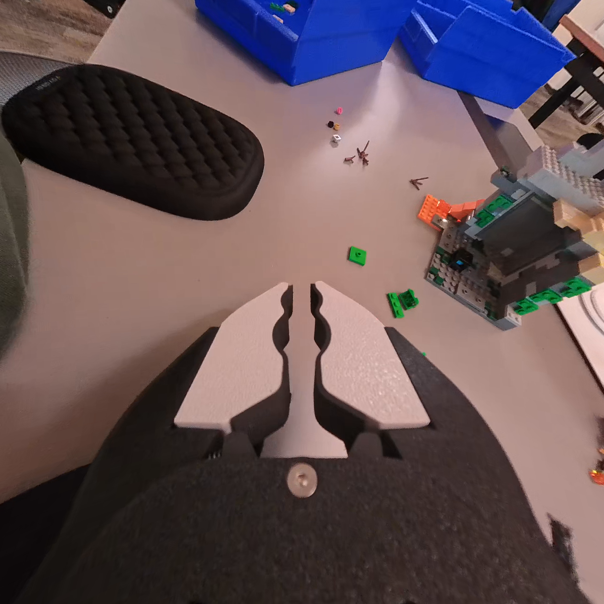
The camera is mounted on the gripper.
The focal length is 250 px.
point 273,177 z distance from camera (metres) = 0.255
range point 3,423 to point 252,428 (metres) = 0.148
distance camera to point 155,7 (metres) = 0.324
point 325,58 vs point 11,573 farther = point 325,58
